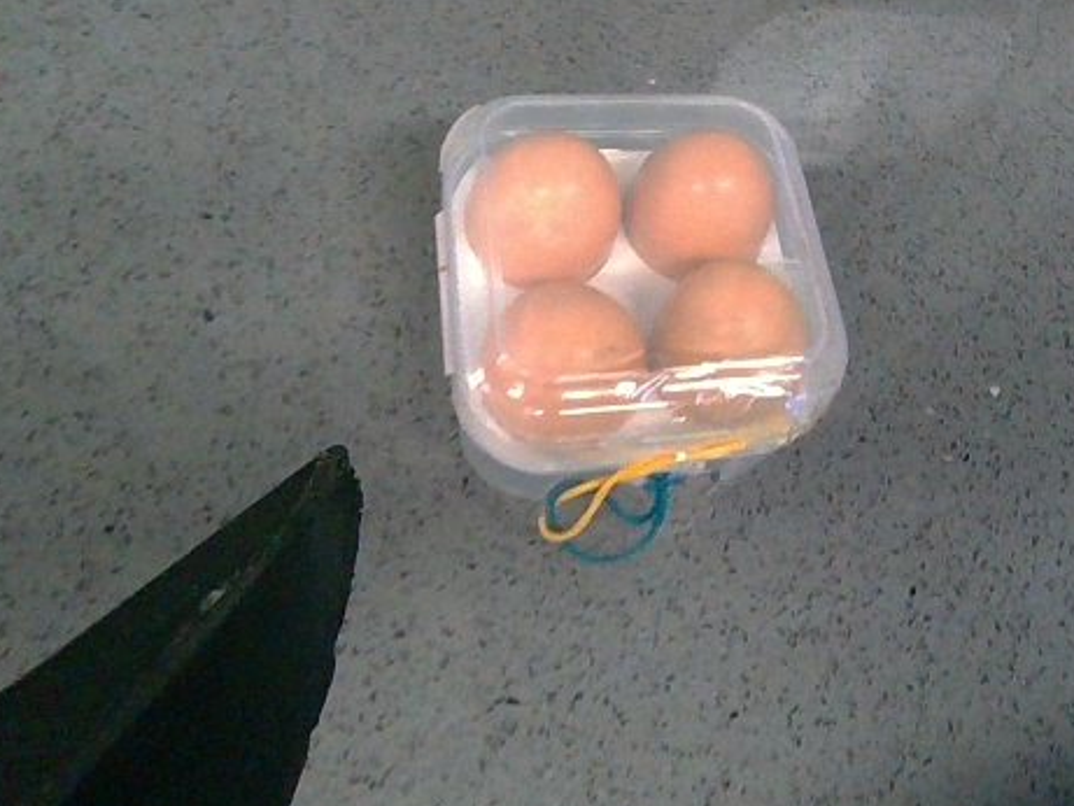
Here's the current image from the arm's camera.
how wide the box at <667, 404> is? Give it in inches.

about 3.9 inches

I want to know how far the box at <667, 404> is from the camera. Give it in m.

about 0.223 metres

